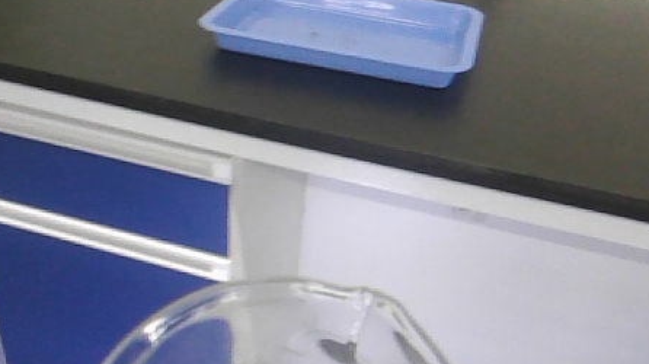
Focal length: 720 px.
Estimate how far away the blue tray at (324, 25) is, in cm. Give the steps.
True size ≈ 32.9 cm
Endpoints: (213, 8), (476, 50)
Apparent size = √((476 - 213)² + (50 - 8)²) = 266 px
Distance from the camera = focal length × true size / apparent size = 720 × 32.9 / 266 = 89.1 cm
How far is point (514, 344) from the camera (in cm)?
125.9
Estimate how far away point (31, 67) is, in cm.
80.2
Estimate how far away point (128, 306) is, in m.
1.010
